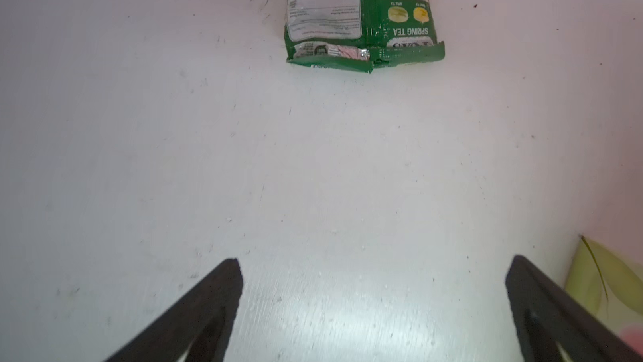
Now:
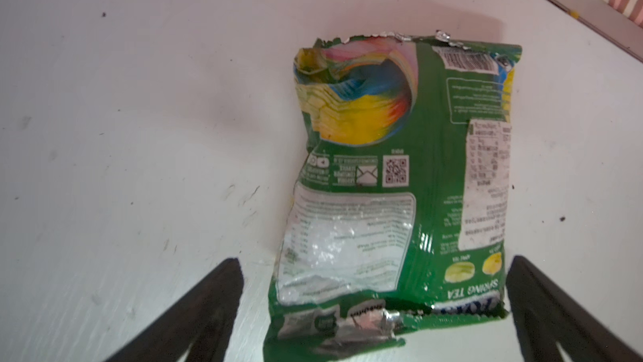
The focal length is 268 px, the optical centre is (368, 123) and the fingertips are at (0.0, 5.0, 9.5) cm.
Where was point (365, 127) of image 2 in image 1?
out of view
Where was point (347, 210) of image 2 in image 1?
out of view
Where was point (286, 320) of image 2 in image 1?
[296, 49]
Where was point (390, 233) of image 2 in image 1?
out of view
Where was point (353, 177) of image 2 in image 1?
out of view
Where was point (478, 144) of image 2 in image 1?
out of view
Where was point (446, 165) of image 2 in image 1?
out of view
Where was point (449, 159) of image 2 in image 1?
out of view
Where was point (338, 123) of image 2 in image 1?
out of view
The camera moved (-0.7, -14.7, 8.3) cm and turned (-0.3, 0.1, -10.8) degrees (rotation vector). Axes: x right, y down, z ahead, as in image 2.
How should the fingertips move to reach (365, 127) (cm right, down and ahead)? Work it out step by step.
Same point in image 1: out of view, so can't triangulate
Depth by eye ~ 10.9 cm
Right of the camera = (x - centre x) * depth / focal length = (365 - 368) * 10.9 / 268 = -0.1 cm
Down from the camera = (y - centre y) * depth / focal length = (127 - 123) * 10.9 / 268 = 0.2 cm
From the fingertips = (right, down, depth) - fingertips = (-0.1, 0.2, 10.9) - (0.0, 5.0, 9.5) = (-0.1, -4.8, 1.4) cm
Between the fingers? no
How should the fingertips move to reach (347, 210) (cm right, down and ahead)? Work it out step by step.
Same point in image 1: out of view, so can't triangulate
Depth by eye ~ 11.0 cm
Right of the camera ~ -0.9 cm
Down from the camera ~ 3.3 cm
From the fingertips = (right, down, depth) - fingertips = (-0.9, 3.3, 11.0) - (0.0, 5.0, 9.5) = (-0.9, -1.7, 1.5) cm
Between the fingers? no
